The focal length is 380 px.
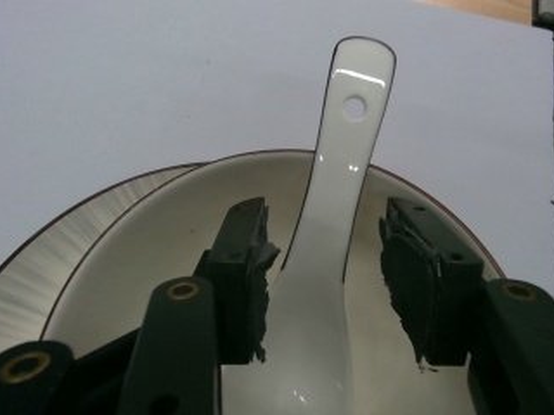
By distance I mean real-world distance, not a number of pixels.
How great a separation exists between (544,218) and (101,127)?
229 millimetres

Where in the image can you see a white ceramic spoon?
(352, 130)

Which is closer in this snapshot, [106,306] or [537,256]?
[106,306]

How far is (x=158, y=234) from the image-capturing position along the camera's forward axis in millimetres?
106

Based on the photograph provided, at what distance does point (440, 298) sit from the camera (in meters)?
0.069

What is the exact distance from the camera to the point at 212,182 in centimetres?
10.6

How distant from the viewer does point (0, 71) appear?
0.213 meters

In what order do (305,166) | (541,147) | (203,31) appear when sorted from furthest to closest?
(203,31) > (541,147) > (305,166)

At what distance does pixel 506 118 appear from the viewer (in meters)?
0.202

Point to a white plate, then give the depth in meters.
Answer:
(38, 260), 0.142 meters

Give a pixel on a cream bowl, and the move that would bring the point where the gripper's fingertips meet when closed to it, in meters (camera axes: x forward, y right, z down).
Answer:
[179, 227], offset (-0.003, -0.042, -0.001)

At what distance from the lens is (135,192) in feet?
0.499

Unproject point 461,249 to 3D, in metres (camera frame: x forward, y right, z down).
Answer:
(0.072, 0.036, 0.008)

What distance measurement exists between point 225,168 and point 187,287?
0.144ft

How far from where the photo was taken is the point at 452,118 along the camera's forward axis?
202 mm

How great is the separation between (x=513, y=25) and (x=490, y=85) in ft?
0.179

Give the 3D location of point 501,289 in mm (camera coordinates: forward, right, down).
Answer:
(67, 41, 15)

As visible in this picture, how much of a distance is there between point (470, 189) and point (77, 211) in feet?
0.584

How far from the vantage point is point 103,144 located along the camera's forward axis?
0.195 m

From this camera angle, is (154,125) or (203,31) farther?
(203,31)
